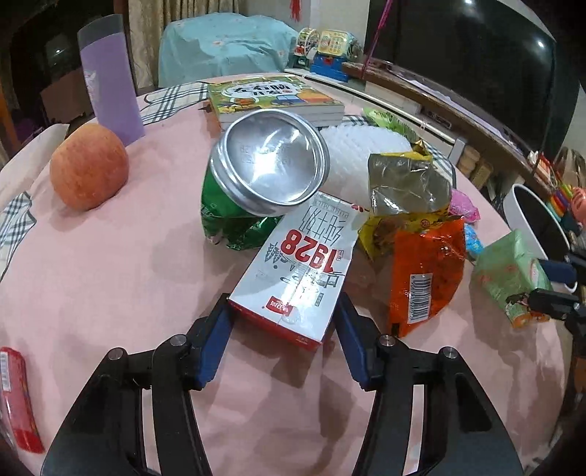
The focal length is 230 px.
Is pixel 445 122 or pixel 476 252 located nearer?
pixel 476 252

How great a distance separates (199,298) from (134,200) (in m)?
0.120

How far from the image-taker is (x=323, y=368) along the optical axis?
0.339ft

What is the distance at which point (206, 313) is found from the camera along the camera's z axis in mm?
118

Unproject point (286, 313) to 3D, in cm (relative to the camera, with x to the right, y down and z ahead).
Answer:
(0.2, 3.1, 9.5)

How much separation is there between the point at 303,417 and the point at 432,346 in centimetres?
8.9

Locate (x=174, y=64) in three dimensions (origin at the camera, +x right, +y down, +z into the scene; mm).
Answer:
(-838, -1380, 1215)

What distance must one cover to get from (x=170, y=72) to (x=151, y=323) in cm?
201.3

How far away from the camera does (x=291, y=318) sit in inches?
3.67

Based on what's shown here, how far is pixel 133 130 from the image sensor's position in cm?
23.1

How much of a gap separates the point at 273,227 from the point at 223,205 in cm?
4.4

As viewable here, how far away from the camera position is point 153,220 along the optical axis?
0.158 metres

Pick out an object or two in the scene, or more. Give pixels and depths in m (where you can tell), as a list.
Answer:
- book [271, 95]: 0.257 m
- crumpled yellow bag [403, 190]: 0.098 m
- red packet [15, 399]
- apple [88, 168]
- orange snack bag [425, 271]: 0.098 m
- purple bottle [110, 84]

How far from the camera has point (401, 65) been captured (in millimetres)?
827

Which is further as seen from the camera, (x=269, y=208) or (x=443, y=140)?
(x=443, y=140)

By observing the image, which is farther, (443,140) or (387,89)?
(387,89)

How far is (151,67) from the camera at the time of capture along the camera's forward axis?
1312mm

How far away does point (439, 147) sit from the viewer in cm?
80.6
